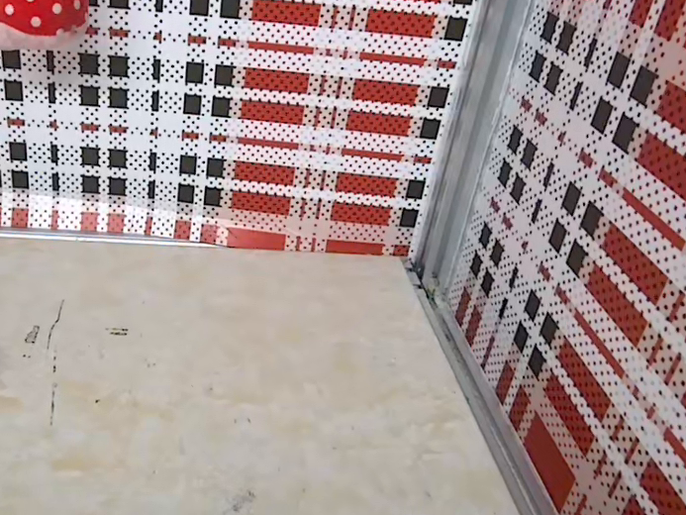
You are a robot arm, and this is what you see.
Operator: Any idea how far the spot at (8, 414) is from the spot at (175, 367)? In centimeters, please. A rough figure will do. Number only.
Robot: 14
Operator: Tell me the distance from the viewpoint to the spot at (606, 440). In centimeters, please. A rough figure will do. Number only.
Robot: 55
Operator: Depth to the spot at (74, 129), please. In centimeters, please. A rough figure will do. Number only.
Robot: 67
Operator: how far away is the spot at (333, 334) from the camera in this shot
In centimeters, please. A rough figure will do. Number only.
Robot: 64
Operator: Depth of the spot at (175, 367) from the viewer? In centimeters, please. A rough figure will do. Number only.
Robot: 56
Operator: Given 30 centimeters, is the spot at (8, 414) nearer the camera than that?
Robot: nope
